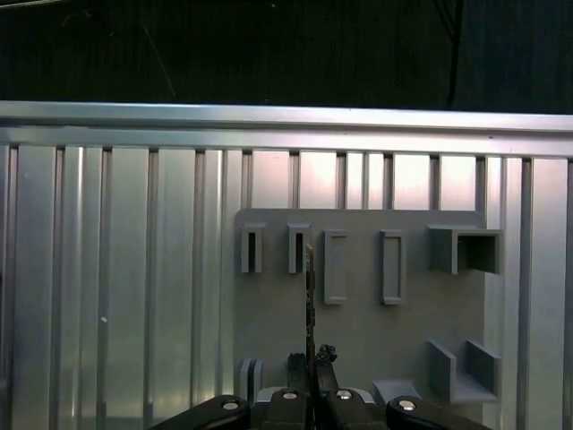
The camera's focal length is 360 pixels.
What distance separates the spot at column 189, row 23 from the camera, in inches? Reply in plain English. The spot at column 189, row 23 lies at roughly 42.0in from the camera.
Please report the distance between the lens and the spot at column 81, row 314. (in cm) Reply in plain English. Along the camera's viewing axis, the spot at column 81, row 314 is 29.5cm out.
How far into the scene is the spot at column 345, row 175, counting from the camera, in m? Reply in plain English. Along the camera's viewing axis, the spot at column 345, row 175 is 0.299m out.
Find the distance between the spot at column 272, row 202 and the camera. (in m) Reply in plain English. In camera coordinates, the spot at column 272, row 202 has a depth of 0.295m.
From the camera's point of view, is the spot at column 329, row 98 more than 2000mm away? No
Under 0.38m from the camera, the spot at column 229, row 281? Yes
